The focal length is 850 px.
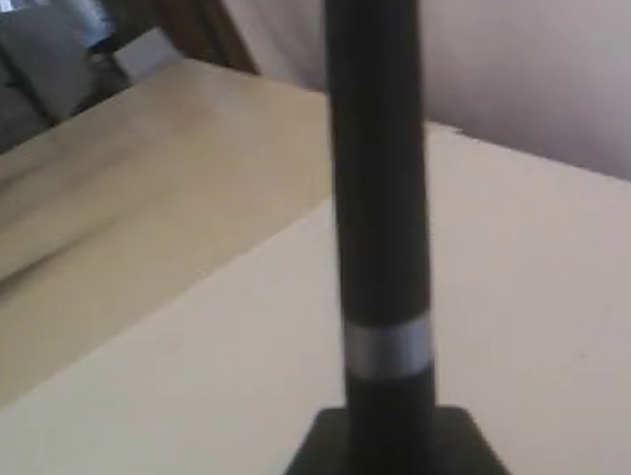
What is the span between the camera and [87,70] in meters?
2.719

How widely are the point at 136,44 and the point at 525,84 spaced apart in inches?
70.35

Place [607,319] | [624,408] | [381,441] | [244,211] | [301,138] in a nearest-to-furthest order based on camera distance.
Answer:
[381,441] < [624,408] < [607,319] < [244,211] < [301,138]

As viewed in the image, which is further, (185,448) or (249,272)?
(249,272)

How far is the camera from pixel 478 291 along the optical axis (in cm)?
75.9

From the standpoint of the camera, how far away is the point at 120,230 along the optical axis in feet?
4.448

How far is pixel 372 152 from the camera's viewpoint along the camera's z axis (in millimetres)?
99

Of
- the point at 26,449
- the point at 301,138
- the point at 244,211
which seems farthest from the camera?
the point at 301,138

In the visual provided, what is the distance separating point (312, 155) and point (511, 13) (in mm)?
423

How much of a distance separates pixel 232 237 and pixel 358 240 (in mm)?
1046

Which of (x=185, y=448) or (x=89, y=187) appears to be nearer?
(x=185, y=448)

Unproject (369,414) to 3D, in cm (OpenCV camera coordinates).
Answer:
(0.7, 2.2, 10.8)

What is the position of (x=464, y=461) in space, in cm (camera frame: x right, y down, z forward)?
(1.9, 2.8, 10.5)

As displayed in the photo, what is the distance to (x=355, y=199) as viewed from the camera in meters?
0.101

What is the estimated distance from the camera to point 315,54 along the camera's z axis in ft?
5.062

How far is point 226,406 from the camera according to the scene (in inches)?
30.92

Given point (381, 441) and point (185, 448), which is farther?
point (185, 448)

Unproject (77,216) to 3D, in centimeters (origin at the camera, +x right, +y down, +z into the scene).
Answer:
(-41.0, -3.6, 152.1)

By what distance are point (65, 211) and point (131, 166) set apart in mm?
153

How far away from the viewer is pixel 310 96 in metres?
1.539

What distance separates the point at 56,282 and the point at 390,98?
124.8cm

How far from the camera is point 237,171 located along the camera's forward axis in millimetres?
1359

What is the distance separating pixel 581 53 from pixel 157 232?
67.7 cm
